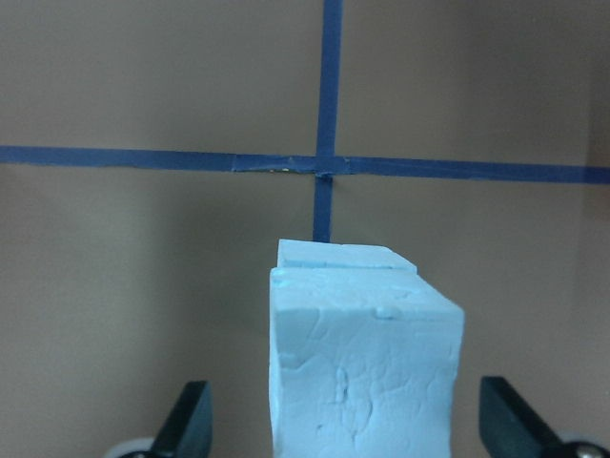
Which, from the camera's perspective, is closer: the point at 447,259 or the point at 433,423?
the point at 433,423

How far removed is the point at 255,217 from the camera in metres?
0.241

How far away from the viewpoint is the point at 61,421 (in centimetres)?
24.9

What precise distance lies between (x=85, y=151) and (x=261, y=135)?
9.3 cm

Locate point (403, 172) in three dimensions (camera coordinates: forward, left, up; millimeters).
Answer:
(243, -53, 32)

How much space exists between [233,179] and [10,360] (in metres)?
0.159

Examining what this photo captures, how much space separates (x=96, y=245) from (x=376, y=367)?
0.171 metres

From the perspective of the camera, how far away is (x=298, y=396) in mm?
136

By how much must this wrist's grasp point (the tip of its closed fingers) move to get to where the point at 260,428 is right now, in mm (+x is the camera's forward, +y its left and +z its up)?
(97, 40, -58)

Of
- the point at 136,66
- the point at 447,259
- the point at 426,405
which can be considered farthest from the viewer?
the point at 447,259

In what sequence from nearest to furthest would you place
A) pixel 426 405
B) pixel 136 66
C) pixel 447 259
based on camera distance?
pixel 426 405
pixel 136 66
pixel 447 259

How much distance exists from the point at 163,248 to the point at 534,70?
0.224 meters

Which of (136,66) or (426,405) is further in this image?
(136,66)

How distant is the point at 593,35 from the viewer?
23.9cm

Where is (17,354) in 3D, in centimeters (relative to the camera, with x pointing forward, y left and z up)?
(24.3, 16.0, -6.8)

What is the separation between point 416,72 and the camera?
236 millimetres

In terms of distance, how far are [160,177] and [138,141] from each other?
0.022m

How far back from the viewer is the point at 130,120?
23.1 cm

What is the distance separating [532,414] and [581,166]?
181mm

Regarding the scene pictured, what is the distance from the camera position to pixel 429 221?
9.72 inches

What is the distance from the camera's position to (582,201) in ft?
0.822

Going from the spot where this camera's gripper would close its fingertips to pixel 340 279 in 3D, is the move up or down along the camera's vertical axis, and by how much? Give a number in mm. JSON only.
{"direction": "up", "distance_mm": 38}

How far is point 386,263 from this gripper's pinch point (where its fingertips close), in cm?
6.9

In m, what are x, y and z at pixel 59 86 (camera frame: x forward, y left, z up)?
(0.227, 0.128, 0.074)

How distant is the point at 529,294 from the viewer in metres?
0.256

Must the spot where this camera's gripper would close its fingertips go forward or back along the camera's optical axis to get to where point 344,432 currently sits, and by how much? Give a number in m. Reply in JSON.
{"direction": "back", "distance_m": 0.021}

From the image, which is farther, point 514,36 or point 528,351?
point 528,351
